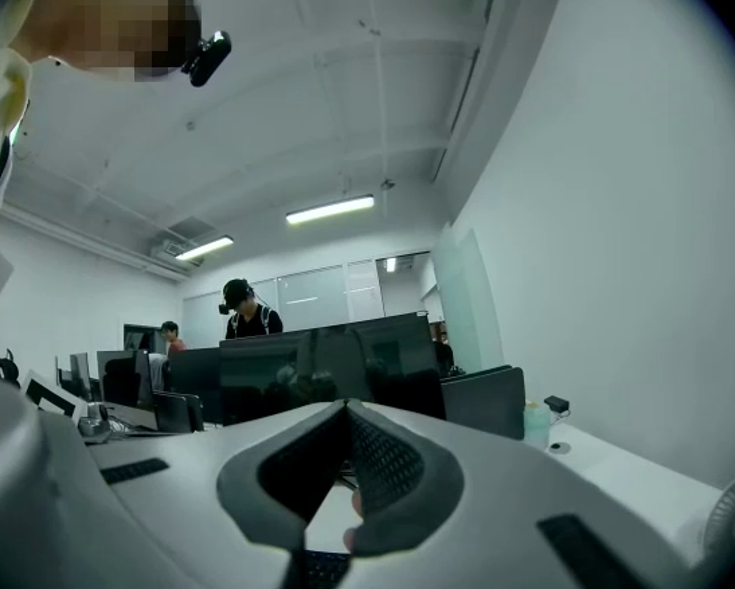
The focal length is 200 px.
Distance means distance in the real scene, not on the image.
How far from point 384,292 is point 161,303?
4.420 meters

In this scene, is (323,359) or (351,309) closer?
(323,359)

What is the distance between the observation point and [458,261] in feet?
7.911

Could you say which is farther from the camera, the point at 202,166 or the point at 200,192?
the point at 200,192

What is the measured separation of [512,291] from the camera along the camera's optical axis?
5.418ft

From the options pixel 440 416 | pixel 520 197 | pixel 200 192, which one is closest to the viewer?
pixel 440 416

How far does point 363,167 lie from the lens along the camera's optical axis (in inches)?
110.59

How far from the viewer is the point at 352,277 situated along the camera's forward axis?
3100 millimetres

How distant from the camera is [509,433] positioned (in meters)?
0.473

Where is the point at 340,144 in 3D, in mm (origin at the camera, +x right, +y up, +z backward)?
(-320, 1998, -2345)

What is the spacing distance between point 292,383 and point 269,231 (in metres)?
3.534

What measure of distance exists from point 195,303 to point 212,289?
1.784 ft

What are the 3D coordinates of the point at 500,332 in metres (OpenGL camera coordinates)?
(1.373, -0.382, -1.897)

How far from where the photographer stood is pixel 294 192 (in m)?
3.032

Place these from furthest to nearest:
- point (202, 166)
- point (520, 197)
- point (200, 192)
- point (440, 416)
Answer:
1. point (200, 192)
2. point (202, 166)
3. point (520, 197)
4. point (440, 416)

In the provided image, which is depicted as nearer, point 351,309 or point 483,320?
point 483,320

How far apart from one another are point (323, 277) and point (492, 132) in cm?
283.8

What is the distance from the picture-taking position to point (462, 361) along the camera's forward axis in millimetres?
2454

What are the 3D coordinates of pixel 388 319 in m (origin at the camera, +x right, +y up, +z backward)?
(0.055, -0.063, -0.513)

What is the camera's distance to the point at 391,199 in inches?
129.66

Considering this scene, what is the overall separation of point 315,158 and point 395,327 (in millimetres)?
2749

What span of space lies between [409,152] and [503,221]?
6.383 feet

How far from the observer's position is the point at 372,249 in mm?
3162
